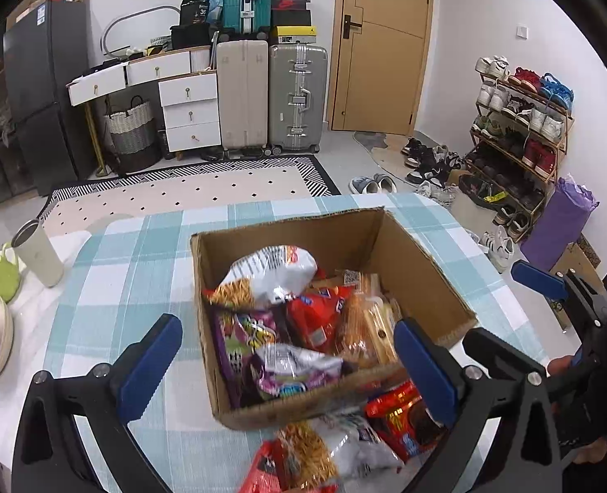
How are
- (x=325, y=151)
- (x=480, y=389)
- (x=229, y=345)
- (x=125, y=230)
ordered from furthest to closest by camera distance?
1. (x=325, y=151)
2. (x=125, y=230)
3. (x=229, y=345)
4. (x=480, y=389)

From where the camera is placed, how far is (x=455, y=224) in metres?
0.560

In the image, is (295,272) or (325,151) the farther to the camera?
(325,151)

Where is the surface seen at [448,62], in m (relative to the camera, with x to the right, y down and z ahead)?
(1.627, -1.982, 1.872)

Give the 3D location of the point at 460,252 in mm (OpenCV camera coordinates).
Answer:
(345, 15, 481)

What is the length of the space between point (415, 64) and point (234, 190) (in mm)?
2482

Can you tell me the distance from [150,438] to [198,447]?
6.4cm

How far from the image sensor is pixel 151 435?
198mm

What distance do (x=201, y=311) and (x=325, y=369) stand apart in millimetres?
117

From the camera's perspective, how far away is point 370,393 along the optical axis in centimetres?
20.9

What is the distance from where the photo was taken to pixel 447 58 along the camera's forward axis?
187.3 centimetres

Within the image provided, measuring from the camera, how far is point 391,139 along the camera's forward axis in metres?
2.649

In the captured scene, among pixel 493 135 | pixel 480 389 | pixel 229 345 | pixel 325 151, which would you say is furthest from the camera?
pixel 325 151

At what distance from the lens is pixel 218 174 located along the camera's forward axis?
69.92 inches

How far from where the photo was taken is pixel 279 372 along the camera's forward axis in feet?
0.627

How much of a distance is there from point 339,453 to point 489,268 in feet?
1.622

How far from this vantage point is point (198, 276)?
226 millimetres

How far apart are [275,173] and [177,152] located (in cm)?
92.5

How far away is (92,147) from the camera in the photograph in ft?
5.487

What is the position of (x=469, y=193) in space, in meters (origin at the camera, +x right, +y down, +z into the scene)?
(0.935, -0.295, 1.186)

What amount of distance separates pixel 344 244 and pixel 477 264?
0.349 m

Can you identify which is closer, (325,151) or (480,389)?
(480,389)

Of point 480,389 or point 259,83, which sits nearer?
point 480,389
